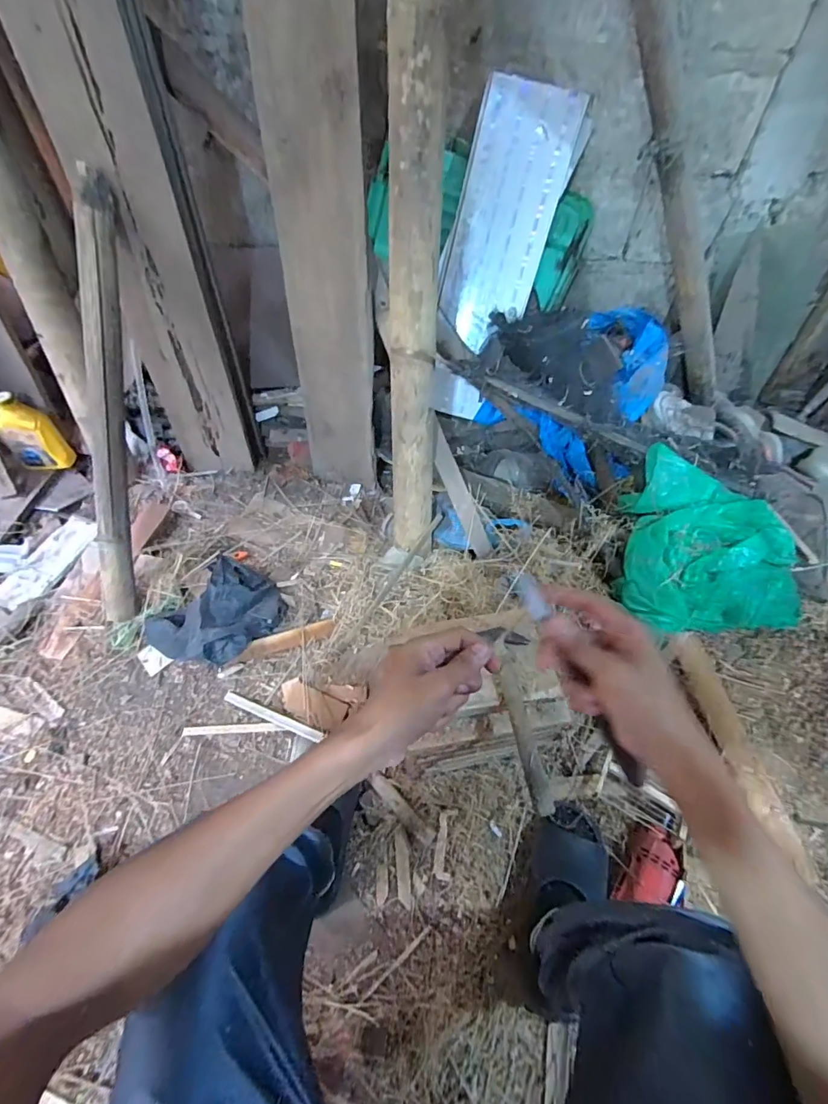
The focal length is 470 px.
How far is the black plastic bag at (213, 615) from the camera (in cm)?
94.8
